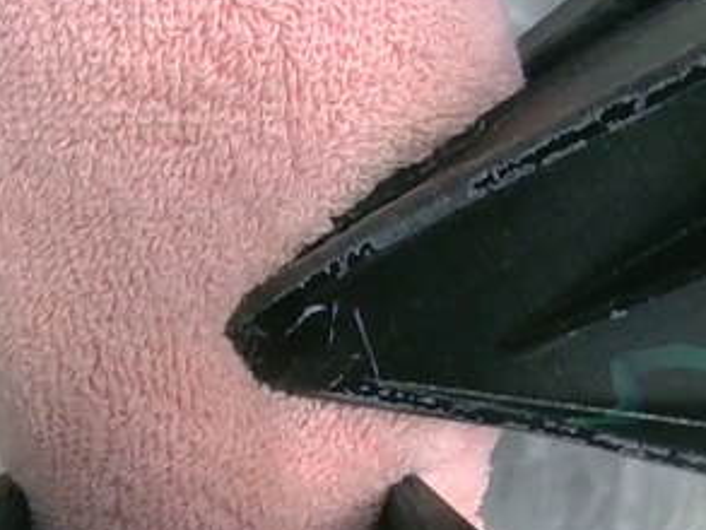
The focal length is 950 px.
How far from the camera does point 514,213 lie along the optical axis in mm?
115

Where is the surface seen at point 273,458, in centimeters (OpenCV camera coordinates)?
(-1.1, 2.6, 12.3)

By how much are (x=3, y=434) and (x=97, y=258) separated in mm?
30

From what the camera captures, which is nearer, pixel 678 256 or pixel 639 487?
pixel 678 256

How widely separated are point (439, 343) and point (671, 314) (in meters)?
0.027

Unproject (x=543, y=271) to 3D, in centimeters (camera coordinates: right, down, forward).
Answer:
(2.2, 0.1, 11.7)

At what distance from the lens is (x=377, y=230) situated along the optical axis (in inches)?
4.46

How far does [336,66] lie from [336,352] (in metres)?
0.035

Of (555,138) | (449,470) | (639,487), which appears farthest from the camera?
(639,487)

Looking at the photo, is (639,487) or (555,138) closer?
(555,138)

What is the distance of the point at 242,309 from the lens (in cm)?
11.8

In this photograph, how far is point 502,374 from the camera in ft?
0.396

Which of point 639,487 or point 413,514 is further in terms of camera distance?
point 639,487

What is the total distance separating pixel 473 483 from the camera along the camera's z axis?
14.5cm

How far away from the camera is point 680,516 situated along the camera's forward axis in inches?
10.97

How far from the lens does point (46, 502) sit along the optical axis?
124 millimetres

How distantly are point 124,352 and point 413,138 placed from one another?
4.5 cm

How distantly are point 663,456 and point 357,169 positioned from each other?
52mm

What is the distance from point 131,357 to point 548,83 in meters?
0.062

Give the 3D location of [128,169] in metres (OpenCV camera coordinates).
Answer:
(-0.027, -0.011, 0.115)

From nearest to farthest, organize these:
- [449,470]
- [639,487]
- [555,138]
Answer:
[555,138] → [449,470] → [639,487]

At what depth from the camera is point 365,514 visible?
0.129 meters

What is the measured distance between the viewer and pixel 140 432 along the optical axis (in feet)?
0.394
